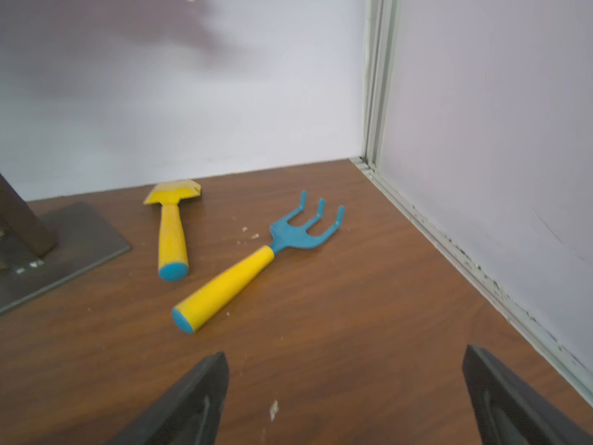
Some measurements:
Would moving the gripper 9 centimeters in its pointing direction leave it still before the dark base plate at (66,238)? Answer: Yes
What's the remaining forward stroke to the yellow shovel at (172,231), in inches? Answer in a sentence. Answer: The yellow shovel at (172,231) lies ahead of the gripper tips, along the gripper axis, by 7.7 inches.
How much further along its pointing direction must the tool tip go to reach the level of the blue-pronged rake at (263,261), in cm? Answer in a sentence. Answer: In the gripper's forward direction, the gap from the tips to the blue-pronged rake at (263,261) measures 16.8 centimeters.
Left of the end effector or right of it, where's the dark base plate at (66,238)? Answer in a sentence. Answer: To center on the dark base plate at (66,238), the arm must translate left.
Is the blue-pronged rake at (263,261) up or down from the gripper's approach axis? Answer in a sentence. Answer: For pointing at the blue-pronged rake at (263,261), the required vertical shift in gripper coordinates is down.
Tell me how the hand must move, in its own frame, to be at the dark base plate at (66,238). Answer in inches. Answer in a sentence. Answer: The TCP reaches the dark base plate at (66,238) after a tool-frame translation of 13.1 inches to the left, 2.5 inches down and 7.9 inches forward.
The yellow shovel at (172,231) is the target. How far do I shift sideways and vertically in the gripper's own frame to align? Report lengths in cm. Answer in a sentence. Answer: The alignment correction needed for the yellow shovel at (172,231) in the gripper's own frame is 19.6 centimeters to the left and 5.2 centimeters down.
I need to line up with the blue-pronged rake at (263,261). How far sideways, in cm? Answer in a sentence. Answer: Seen from the wrist camera, the blue-pronged rake at (263,261) is offset from the fingertips by 8.3 centimeters to the left.
